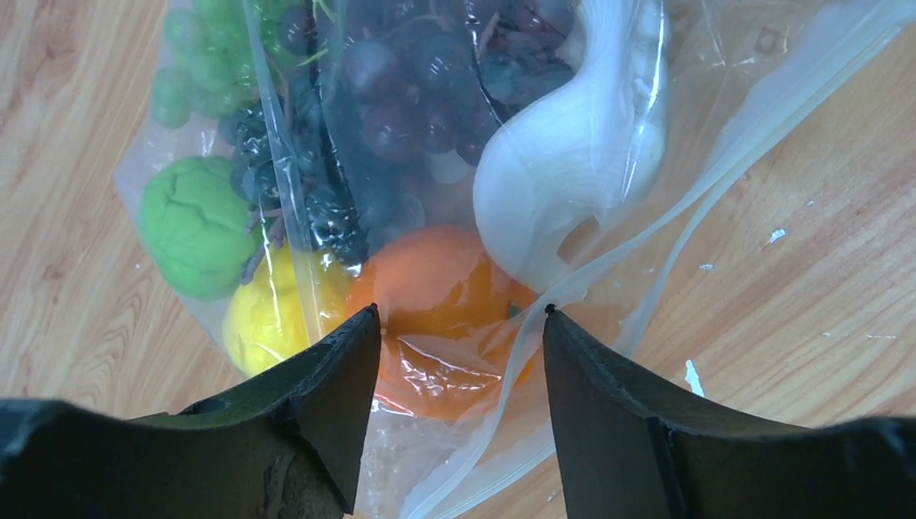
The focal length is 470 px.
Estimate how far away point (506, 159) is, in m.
0.126
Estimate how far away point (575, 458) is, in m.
0.106
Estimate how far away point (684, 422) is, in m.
0.067
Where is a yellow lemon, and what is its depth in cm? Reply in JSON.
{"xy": [265, 335], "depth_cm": 17.6}
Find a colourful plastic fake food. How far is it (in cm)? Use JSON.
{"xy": [446, 297], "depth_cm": 14.1}
